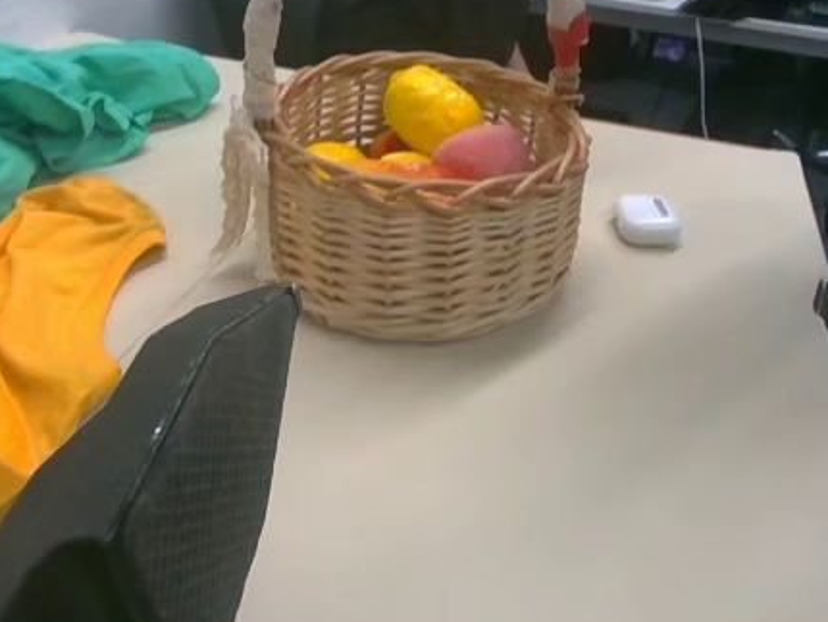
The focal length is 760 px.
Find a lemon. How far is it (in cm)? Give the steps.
Position in the image: (428, 108)
Opposite edges: (400, 136), (456, 80)
Apparent span = √((456 - 400)² + (136 - 80)²) = 79 px
True span ≈ 5.2 cm
Depth = focal length · true span / apparent span = 760 · 5.2 / 79 = 50.0 cm
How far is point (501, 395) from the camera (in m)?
0.394
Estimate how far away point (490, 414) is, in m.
0.382
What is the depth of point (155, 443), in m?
0.062
